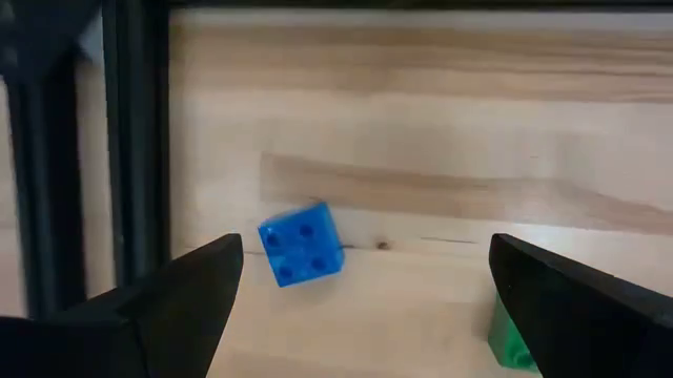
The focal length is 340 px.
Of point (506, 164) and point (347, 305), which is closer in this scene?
point (506, 164)

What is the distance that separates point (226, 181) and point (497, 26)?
149 mm

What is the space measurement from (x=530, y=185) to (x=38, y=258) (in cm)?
25.5

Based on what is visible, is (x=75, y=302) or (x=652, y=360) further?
(x=75, y=302)

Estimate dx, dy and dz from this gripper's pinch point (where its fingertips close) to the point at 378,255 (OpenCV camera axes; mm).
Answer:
(10, 13, 63)

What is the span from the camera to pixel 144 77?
163 mm

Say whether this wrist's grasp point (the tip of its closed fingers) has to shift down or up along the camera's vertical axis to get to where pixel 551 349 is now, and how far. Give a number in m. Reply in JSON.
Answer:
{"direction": "down", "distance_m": 0.019}

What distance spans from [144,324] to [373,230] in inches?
4.82

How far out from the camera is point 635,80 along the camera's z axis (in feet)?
0.48

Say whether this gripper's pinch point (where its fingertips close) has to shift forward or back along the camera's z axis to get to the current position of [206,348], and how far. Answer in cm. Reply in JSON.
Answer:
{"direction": "back", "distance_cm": 2.5}

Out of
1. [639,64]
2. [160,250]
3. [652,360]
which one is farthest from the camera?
[160,250]

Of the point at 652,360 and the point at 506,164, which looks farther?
the point at 506,164

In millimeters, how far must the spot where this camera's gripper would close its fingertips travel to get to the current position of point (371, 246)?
64

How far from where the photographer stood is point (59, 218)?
0.18 metres

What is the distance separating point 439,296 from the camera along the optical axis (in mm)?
172

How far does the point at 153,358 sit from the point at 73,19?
0.17 metres

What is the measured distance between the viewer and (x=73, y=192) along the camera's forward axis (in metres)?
0.18

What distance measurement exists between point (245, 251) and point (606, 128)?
18.3 cm

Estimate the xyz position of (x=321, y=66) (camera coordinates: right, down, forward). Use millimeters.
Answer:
(-8, -60, 164)

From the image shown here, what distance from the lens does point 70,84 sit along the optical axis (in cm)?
17.0

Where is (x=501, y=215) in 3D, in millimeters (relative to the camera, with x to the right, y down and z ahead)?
(77, 11, 162)

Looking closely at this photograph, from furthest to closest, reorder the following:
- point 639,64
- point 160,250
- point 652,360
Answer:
1. point 160,250
2. point 639,64
3. point 652,360

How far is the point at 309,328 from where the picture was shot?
7.26 inches

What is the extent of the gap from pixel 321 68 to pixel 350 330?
135mm

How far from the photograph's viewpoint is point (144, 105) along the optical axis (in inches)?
6.53

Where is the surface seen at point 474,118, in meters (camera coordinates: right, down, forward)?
(0.063, -0.034, 0.158)

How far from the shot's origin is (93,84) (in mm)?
175
